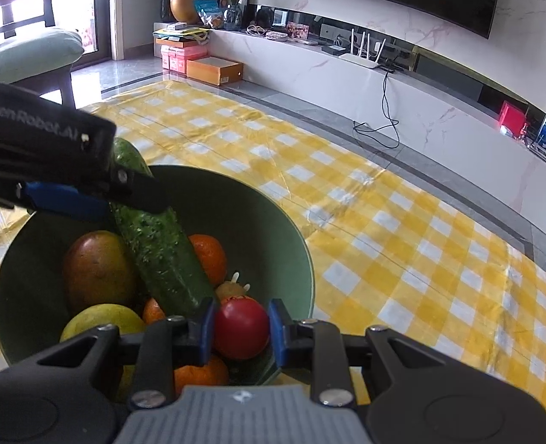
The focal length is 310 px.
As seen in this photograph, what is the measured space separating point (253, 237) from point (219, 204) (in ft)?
0.123

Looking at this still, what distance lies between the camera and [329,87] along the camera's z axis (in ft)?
5.233

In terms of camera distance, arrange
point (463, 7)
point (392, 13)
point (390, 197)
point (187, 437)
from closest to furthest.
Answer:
point (187, 437), point (390, 197), point (463, 7), point (392, 13)

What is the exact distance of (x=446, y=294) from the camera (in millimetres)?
291

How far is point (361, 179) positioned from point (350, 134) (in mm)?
1167

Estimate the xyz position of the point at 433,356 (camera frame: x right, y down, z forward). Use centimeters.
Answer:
(4.4, 3.5, 7.3)

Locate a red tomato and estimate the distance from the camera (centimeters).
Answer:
[241, 327], 18.7 centimeters

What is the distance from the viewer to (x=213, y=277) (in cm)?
23.4

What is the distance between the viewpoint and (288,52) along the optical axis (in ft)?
5.328

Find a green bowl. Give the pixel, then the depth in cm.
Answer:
[282,216], 21.7 cm

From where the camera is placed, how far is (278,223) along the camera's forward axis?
0.221 metres

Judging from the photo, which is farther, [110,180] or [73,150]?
[110,180]

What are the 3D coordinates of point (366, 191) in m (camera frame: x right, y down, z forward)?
(0.121, -0.039, 0.402)

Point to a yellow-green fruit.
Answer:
(100, 320)

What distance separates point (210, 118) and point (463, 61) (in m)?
1.529

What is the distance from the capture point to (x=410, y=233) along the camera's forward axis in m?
0.353

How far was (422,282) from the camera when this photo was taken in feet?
0.980

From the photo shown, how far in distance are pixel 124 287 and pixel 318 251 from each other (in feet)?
0.602

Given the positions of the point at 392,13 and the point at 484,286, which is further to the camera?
the point at 392,13

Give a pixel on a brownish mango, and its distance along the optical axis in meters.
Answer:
(98, 270), 0.188 meters

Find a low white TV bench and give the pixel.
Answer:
[397, 101]

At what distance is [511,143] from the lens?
3.788 ft

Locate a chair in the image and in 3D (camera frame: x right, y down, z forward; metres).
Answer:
[21, 40], at (-0.643, -0.492, 0.543)
